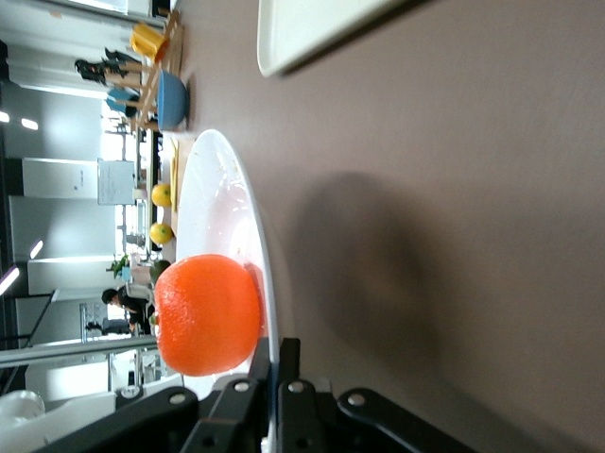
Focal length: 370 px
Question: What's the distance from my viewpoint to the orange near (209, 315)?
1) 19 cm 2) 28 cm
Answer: 1) 19 cm

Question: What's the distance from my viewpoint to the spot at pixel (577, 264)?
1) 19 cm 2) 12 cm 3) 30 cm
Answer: 2) 12 cm

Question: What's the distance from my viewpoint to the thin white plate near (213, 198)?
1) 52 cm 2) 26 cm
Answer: 2) 26 cm

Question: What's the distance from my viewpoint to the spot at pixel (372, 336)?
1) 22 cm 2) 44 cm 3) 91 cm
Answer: 1) 22 cm

